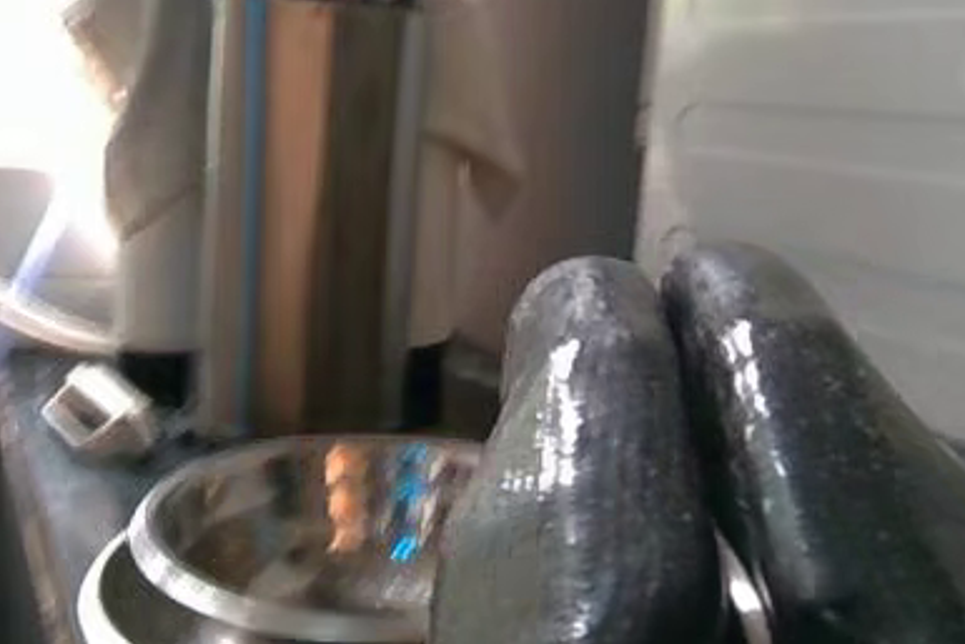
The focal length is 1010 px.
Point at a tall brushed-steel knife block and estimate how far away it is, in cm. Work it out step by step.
Location: (317, 103)
Opposite edges: (206, 209), (414, 219)
Span in pixels = √((414 - 206)² + (219 - 209)²) = 208 px
Real span ≈ 10.2 cm
Depth = focal length · real span / span in pixels = 1010 · 10.2 / 208 = 49.5 cm
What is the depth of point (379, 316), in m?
0.517
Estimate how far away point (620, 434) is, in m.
0.064
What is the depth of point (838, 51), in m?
0.557
